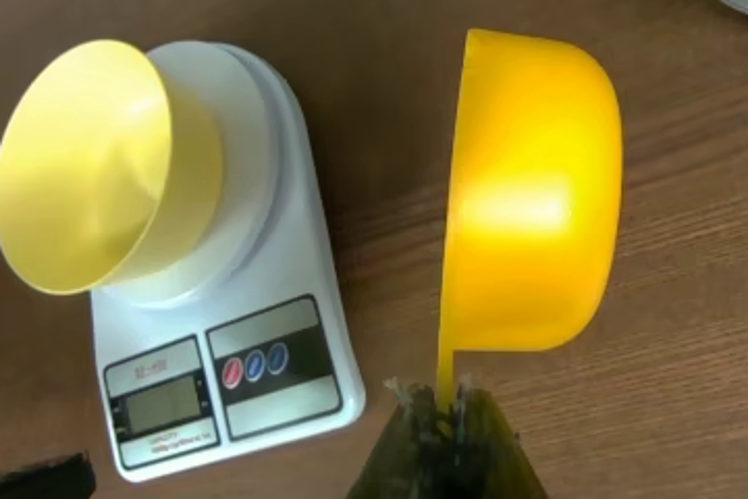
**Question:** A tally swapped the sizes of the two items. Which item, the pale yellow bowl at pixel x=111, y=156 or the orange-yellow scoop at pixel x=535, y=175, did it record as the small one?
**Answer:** the pale yellow bowl

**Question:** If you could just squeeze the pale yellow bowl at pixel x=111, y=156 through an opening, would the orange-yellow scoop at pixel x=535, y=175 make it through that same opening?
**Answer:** yes

